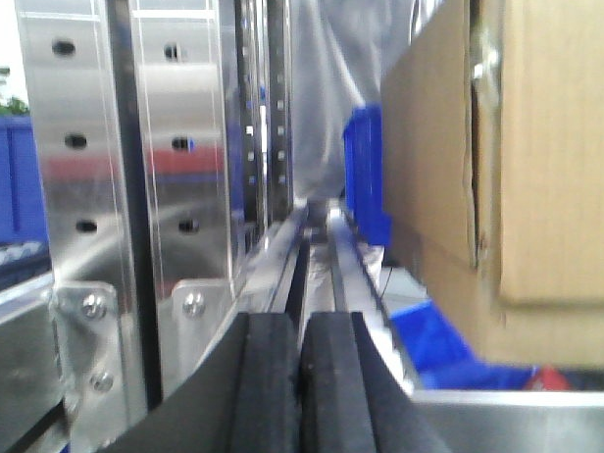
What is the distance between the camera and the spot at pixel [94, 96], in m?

It's roughly 0.261m from the lens.

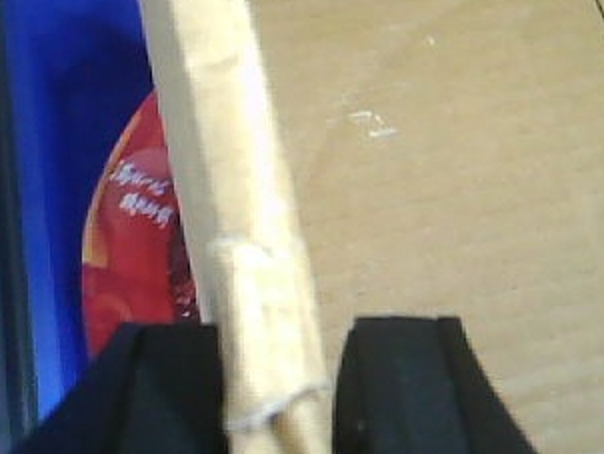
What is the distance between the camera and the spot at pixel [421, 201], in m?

It's roughly 0.306m from the lens.

